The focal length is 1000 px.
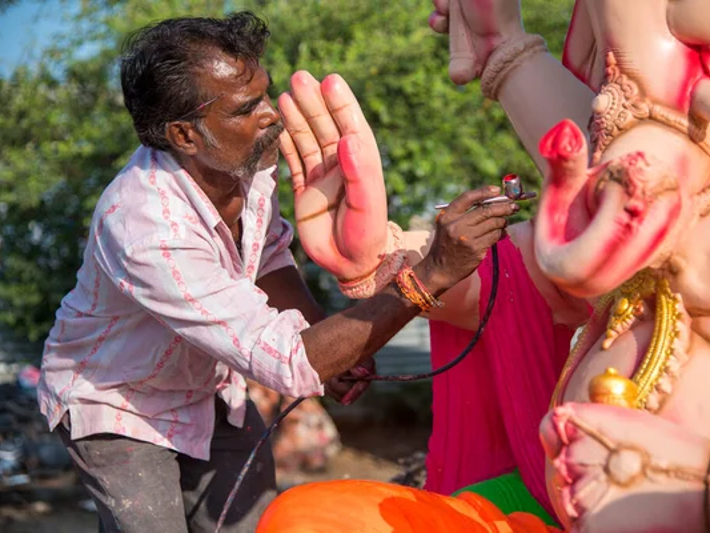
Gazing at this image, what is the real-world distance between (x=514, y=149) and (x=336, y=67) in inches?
40.3

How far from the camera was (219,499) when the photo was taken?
2.59 m

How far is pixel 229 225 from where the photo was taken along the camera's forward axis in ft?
8.11

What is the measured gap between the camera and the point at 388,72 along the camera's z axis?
521 cm

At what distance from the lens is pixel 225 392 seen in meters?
2.61

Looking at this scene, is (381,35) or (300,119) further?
(381,35)

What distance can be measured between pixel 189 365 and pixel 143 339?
13 cm

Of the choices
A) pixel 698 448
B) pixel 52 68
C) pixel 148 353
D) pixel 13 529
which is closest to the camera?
pixel 698 448

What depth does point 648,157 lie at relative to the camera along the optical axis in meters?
1.55

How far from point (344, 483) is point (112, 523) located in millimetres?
910

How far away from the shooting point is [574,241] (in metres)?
1.49

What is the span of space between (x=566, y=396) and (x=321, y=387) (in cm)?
55

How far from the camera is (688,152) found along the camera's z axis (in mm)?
1622

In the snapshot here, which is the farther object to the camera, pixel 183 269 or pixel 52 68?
pixel 52 68

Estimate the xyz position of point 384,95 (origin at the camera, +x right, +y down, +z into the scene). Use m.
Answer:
(0.15, -0.89, 5.21)

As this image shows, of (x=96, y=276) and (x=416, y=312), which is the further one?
(x=96, y=276)

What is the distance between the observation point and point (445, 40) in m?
5.43

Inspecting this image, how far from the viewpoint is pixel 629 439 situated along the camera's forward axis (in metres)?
1.51

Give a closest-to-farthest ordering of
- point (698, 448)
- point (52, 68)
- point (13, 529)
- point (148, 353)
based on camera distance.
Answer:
point (698, 448), point (148, 353), point (13, 529), point (52, 68)

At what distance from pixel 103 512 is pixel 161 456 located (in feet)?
0.70

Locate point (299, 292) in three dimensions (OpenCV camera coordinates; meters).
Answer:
(-0.15, 0.07, 2.74)

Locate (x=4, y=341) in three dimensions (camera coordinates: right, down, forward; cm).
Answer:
(-242, 52, 691)

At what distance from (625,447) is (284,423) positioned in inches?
164
